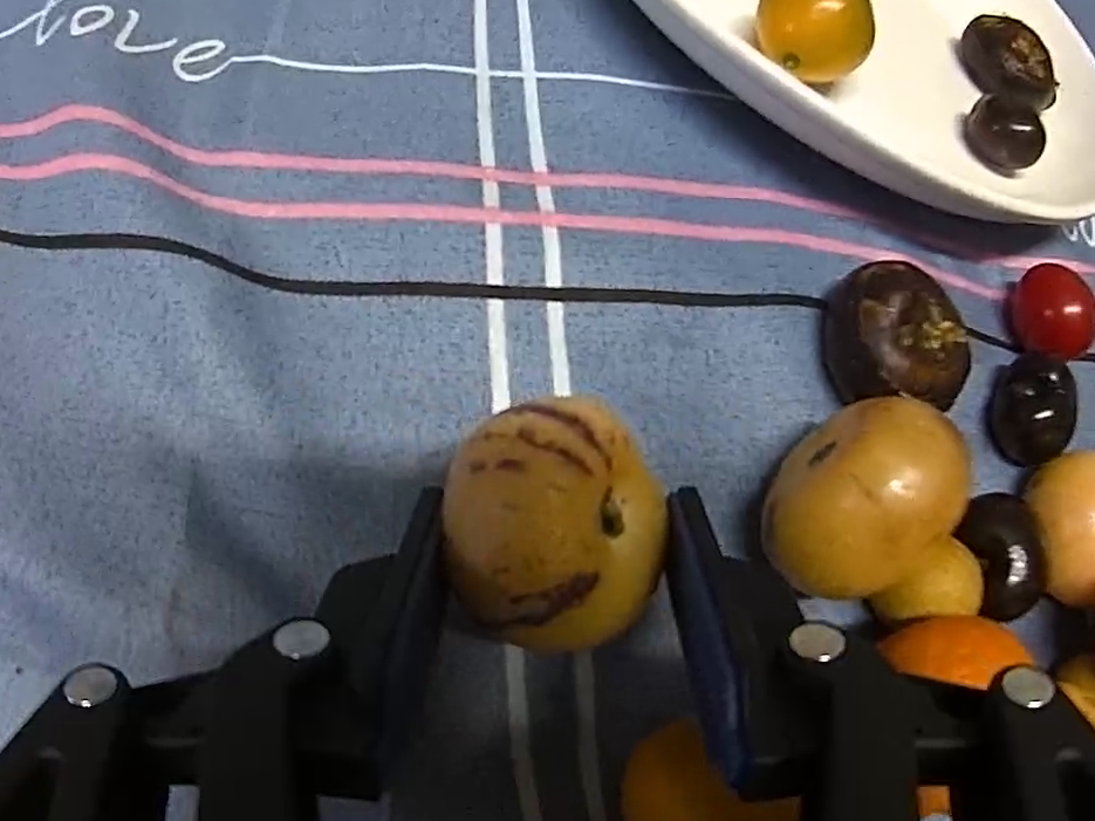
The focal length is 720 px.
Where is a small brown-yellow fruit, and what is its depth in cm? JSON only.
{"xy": [553, 517], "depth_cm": 9.9}
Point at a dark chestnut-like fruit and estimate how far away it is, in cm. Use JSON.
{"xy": [891, 326], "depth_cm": 15.9}
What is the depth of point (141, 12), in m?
0.175
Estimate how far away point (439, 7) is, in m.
0.203
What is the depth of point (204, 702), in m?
0.069
